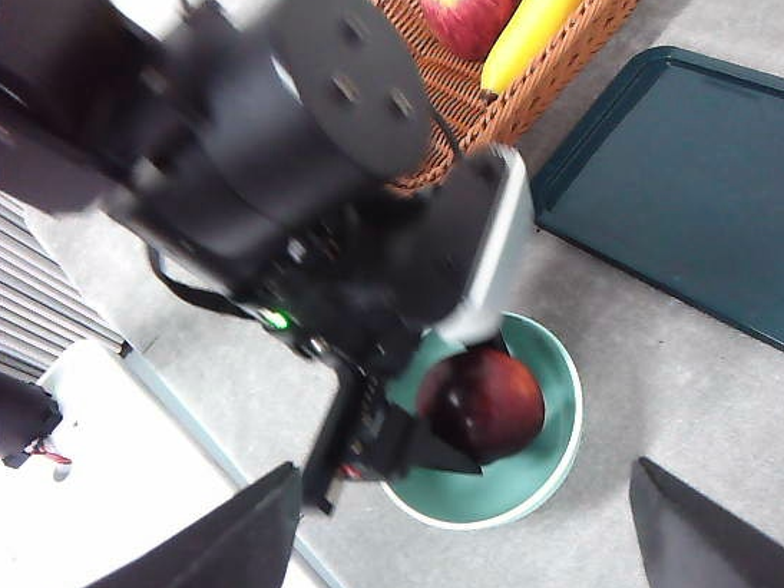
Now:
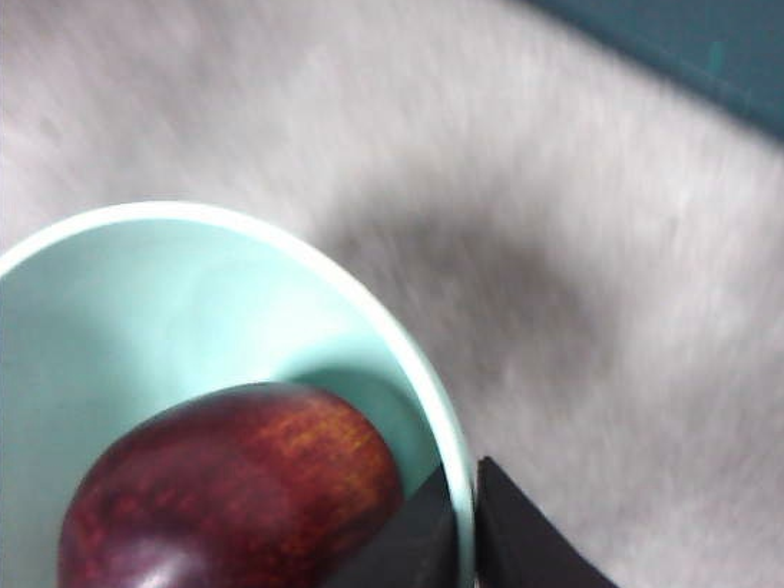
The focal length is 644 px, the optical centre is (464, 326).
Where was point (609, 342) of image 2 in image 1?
[632, 386]
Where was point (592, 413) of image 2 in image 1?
[624, 416]
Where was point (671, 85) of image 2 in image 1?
[660, 286]
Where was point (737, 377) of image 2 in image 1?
[687, 400]
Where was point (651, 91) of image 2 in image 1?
[652, 288]
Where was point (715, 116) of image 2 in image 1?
[678, 299]
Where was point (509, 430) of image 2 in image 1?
[586, 424]
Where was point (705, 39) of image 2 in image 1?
[673, 270]
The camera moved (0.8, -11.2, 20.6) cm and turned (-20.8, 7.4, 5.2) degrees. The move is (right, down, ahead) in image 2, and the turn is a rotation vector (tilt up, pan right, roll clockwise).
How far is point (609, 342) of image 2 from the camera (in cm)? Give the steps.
Same point in image 1: (632, 386)
Lens distortion: small
With the camera's turn undone = (632, 386) rotated by (20.8, -7.4, -5.2) degrees = (543, 137)
Shift in y = 137 - 342 = -205 px
Pixels from centre = 137 - 326 = -189 px
Depth = (focal length * move down - pixels from centre * move ahead) / shift = (644 * (-11.2) - (-189) * 20.6) / (-205) = (-7212.8 - (-3893.4)) / (-205) = -3319.4 / (-205) = 16.2 cm
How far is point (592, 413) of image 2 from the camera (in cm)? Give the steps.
Same point in image 1: (624, 416)
Lens distortion: small
With the camera's turn undone = (624, 416) rotated by (20.8, -7.4, -5.2) degrees = (536, 169)
Shift in y = 169 - 413 = -244 px
Pixels from centre = 169 - 326 = -157 px
Depth = (focal length * move down - pixels from centre * move ahead) / shift = (644 * (-11.2) - (-157) * 20.6) / (-244) = (-7212.8 - (-3234.2)) / (-244) = -3978.6 / (-244) = 16.3 cm
